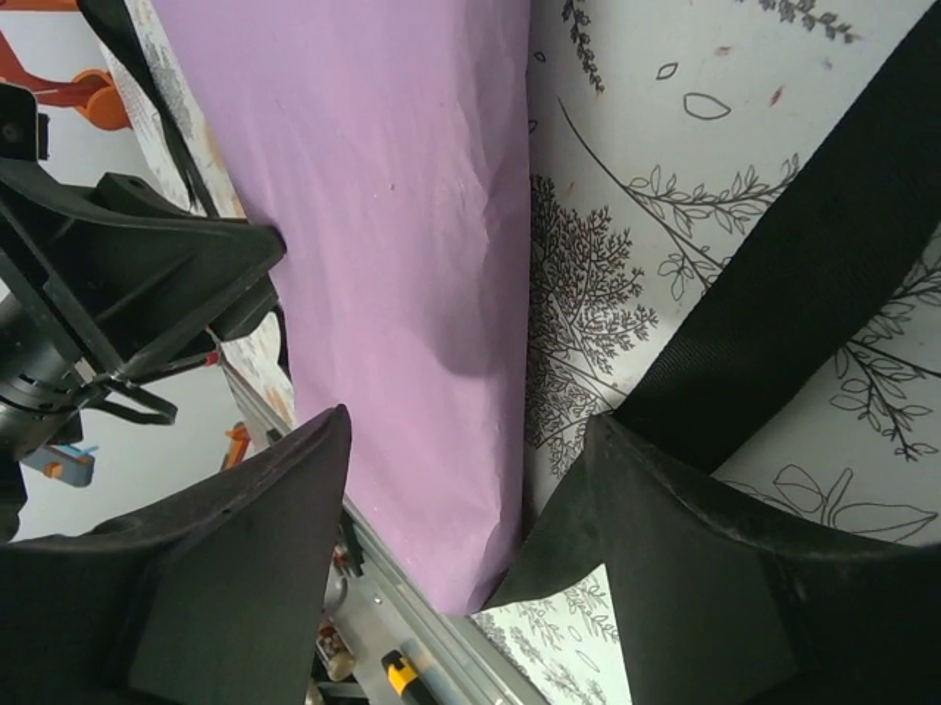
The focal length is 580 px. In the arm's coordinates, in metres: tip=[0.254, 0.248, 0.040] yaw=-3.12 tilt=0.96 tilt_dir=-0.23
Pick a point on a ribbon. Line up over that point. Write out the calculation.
Ribbon: pixel (794, 281)
Going straight down, the gripper lands at: (488, 413)
Gap right in the image: about 0.052 m
Gap up in the image: about 0.059 m
Image right, in the arm's axes = (cos(yaw), sin(yaw)) = (cos(-3.12), sin(-3.12)) = (-1.000, -0.022)
Image up, in the arm's axes = (-sin(yaw), cos(yaw)) = (0.022, -1.000)
Move = gap right * image right + gap up * image up = 0.052 * (-1.000, -0.022) + 0.059 * (0.022, -1.000) = (-0.051, -0.060) m
Target = tip + move = (0.254, 0.248) + (-0.051, -0.060) = (0.203, 0.188) m
Length of the move = sqrt((-0.051)^2 + (-0.060)^2) = 0.079 m
Lined up to begin with (within 0.02 m)? 0.079 >= 0.02, so no
